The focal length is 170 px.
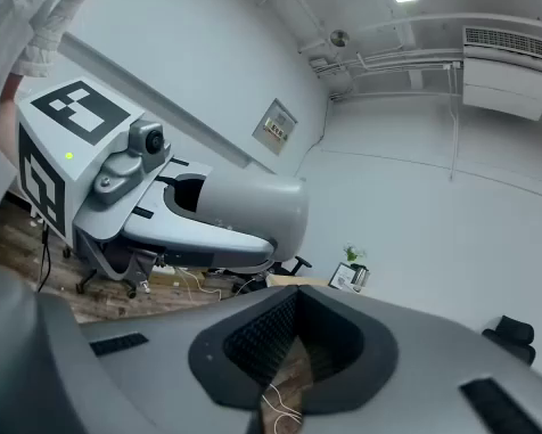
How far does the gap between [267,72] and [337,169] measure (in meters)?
1.434

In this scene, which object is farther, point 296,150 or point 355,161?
point 296,150

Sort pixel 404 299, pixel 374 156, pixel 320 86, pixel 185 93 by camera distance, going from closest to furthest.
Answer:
pixel 404 299 < pixel 185 93 < pixel 374 156 < pixel 320 86

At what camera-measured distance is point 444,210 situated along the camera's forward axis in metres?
1.042

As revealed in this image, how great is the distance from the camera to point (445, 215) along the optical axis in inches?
40.48

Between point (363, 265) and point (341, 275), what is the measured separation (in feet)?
0.905

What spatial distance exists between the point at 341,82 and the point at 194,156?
2.145 m

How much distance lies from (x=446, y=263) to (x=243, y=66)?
266.2 centimetres

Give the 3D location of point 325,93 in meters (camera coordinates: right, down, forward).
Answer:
(0.764, -1.837, 2.114)

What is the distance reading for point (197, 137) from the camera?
1.582 m

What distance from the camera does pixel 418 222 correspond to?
3.930 feet

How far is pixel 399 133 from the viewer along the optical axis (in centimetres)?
147.7

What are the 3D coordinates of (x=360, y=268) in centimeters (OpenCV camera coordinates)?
(71.0, 42.6, 124.9)

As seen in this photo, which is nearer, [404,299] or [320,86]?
[404,299]

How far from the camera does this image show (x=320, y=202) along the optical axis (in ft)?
6.718

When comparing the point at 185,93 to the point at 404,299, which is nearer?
the point at 404,299

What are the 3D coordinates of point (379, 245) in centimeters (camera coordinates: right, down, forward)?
(101.4, 28.4, 141.8)

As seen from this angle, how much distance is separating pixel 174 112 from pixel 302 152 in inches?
64.55

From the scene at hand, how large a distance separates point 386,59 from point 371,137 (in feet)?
3.082

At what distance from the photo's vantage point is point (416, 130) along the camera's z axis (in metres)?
1.333

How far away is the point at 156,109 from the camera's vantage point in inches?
50.47

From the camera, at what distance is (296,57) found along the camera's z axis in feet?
5.443

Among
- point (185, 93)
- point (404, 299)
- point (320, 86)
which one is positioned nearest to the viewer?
point (404, 299)
